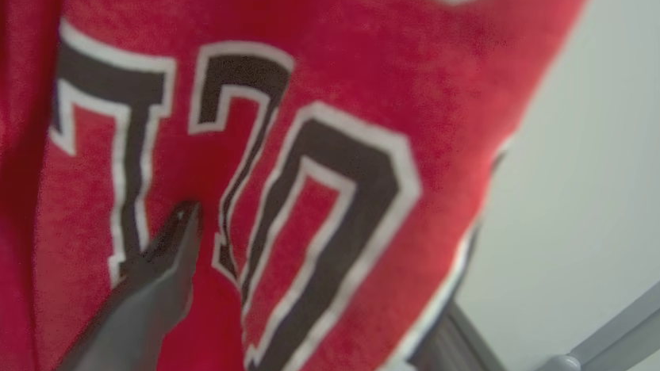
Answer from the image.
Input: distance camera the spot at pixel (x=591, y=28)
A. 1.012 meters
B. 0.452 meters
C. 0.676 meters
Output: B
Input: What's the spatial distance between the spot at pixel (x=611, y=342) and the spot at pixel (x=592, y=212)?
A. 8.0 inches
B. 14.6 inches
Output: A
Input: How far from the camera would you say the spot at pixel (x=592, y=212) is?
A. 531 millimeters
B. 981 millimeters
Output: A
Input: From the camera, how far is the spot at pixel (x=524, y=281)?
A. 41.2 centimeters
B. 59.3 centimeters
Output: B
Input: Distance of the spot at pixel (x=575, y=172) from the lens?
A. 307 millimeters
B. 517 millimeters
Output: B
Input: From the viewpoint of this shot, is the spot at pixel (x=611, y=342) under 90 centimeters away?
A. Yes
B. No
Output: A
